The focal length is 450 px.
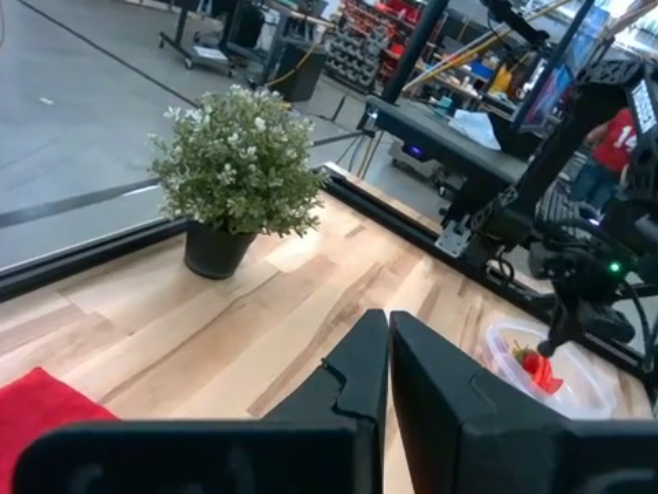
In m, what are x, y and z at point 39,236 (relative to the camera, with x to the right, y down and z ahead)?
(-1.206, -0.042, 1.888)

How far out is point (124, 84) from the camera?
143.03 inches

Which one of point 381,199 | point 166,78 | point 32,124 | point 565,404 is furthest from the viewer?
point 166,78

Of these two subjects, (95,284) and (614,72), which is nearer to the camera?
(95,284)

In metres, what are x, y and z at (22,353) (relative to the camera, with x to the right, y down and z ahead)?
(-0.254, 0.088, 0.375)

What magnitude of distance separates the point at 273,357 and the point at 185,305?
0.114 metres

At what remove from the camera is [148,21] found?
537.9 cm

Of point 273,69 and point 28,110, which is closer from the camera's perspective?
point 28,110

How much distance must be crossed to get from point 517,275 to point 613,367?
24.4 centimetres

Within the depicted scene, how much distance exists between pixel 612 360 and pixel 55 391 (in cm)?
86.1

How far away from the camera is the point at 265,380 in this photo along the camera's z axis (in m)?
0.450

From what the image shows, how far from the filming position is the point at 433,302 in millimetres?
717

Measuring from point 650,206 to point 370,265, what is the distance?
1.315 ft

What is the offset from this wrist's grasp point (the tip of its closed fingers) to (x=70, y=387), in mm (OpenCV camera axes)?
(-219, 91, 248)

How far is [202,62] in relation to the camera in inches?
179.60

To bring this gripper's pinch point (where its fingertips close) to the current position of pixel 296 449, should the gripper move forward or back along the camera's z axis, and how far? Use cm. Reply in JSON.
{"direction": "back", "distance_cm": 7.4}

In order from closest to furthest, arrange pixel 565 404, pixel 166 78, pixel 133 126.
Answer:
pixel 565 404 < pixel 133 126 < pixel 166 78

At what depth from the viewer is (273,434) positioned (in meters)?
0.035

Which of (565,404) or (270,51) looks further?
(270,51)

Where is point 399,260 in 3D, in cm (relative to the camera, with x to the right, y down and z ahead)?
(12.9, 2.4, 80.0)

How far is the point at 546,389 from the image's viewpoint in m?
0.573

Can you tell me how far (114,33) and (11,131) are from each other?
2649 millimetres

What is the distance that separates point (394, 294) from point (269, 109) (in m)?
0.350

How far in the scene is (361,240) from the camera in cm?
80.3

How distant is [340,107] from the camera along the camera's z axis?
5173mm

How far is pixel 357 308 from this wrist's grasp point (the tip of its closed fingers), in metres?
0.516

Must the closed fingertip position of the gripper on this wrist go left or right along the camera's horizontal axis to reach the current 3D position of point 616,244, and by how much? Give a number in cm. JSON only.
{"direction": "right", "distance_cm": 31.6}
